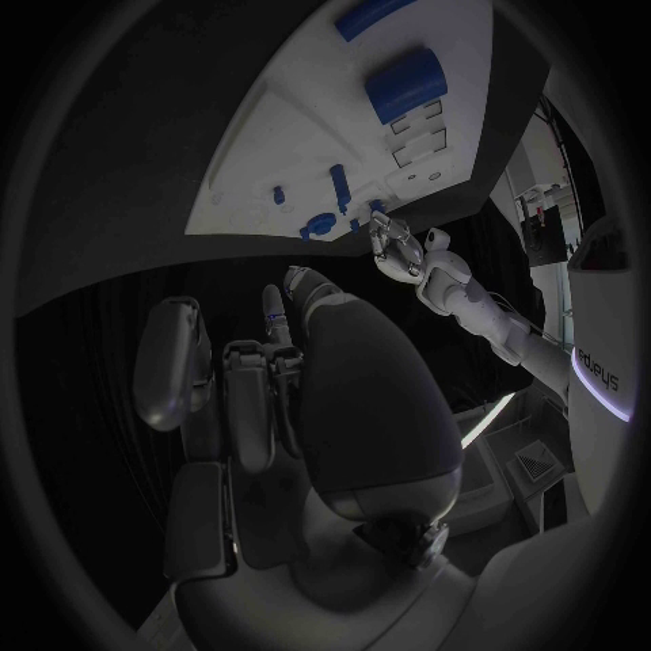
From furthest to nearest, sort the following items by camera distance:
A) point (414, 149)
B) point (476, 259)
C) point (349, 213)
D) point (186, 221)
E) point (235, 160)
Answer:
point (476, 259) > point (349, 213) > point (186, 221) > point (414, 149) > point (235, 160)

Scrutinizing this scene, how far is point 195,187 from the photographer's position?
0.158m

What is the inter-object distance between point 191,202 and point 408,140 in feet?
0.866

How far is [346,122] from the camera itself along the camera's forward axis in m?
0.133

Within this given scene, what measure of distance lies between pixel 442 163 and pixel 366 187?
130 mm

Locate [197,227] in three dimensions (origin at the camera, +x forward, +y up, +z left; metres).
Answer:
(0.217, 0.116, 0.183)

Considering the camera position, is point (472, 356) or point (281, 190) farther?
point (472, 356)

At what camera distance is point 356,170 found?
19.6cm

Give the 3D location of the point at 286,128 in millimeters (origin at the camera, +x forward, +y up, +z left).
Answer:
(116, 131, 28)

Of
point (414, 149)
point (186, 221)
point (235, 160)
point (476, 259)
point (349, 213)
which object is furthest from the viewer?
point (476, 259)

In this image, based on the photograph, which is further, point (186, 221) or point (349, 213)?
point (349, 213)

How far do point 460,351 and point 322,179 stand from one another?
1191mm

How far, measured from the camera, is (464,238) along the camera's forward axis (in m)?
0.958

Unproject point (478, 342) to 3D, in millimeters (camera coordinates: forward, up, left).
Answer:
(942, -94, -1045)

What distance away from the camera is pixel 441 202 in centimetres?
38.0

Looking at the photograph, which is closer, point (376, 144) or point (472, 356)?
point (376, 144)

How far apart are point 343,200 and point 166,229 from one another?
248 millimetres

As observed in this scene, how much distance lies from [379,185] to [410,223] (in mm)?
323

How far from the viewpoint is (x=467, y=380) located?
3.184 feet

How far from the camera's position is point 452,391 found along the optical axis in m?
1.012

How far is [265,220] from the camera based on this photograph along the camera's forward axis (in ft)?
0.922

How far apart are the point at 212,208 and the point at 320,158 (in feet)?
0.483

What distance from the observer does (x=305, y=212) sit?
11.83 inches
